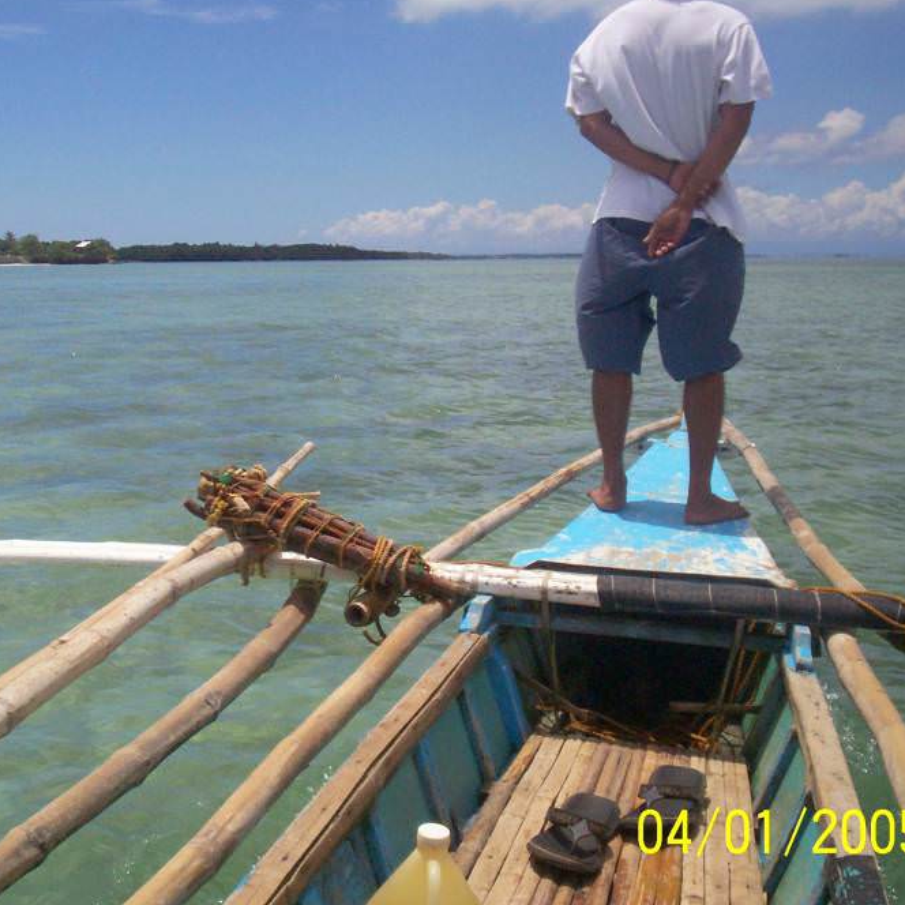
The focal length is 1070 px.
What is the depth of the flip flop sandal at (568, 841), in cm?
293.6
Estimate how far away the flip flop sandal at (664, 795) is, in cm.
317.6
